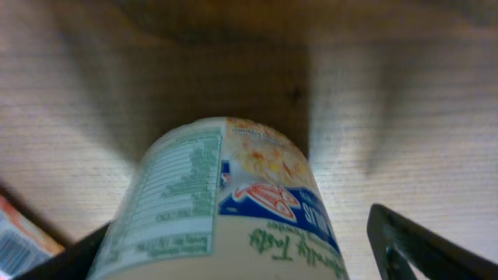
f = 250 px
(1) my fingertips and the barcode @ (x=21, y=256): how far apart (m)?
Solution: 0.097
